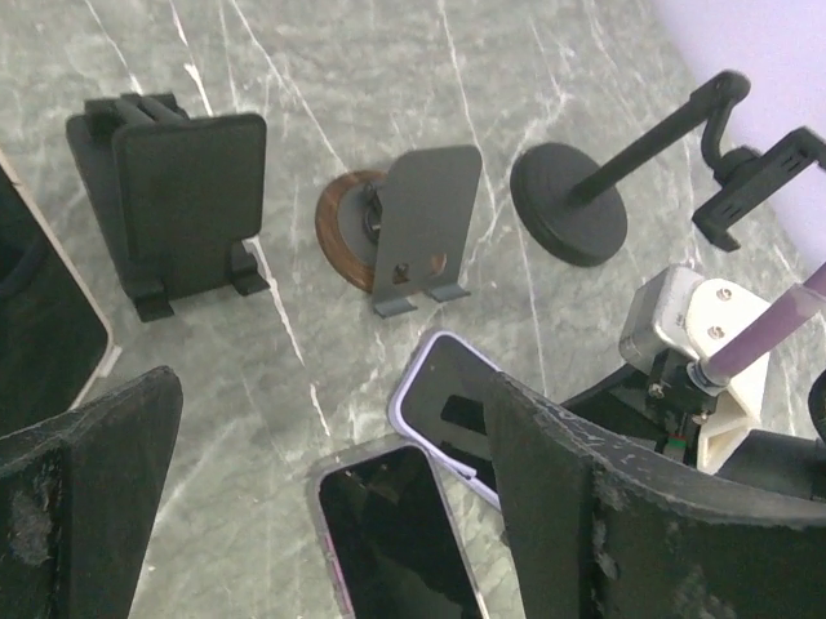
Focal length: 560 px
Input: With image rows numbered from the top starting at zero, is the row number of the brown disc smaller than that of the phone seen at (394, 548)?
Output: Yes
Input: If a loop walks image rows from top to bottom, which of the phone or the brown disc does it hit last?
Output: The phone
